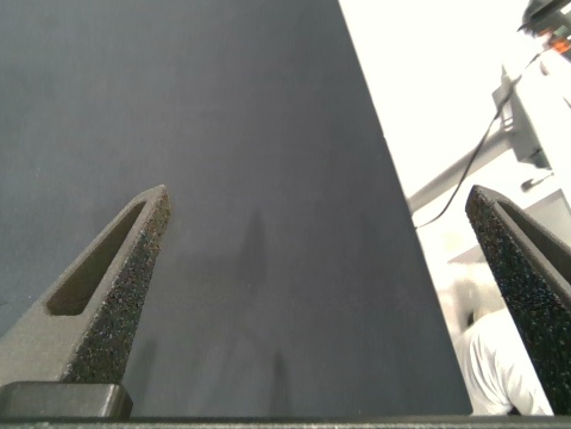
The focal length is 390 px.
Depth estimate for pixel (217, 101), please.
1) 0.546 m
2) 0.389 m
2)
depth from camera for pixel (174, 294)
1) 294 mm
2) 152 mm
1)
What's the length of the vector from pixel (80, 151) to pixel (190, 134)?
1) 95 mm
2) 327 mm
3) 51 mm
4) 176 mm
1)
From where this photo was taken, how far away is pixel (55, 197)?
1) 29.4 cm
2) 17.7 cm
1)
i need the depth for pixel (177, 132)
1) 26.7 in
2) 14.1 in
2)
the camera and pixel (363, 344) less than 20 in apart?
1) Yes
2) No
1)
